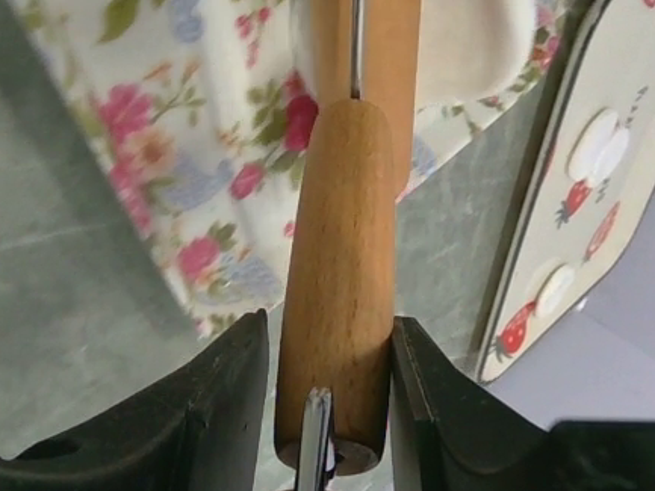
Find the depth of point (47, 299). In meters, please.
0.194 m.
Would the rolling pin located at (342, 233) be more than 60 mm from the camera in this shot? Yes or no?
Yes
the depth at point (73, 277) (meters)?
The camera is 0.196 m from point (73, 277).
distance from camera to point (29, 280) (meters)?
0.186 m from the camera.
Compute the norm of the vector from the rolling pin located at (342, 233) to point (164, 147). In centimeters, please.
Best guess: 7.5 cm.
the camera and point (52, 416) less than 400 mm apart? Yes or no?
Yes
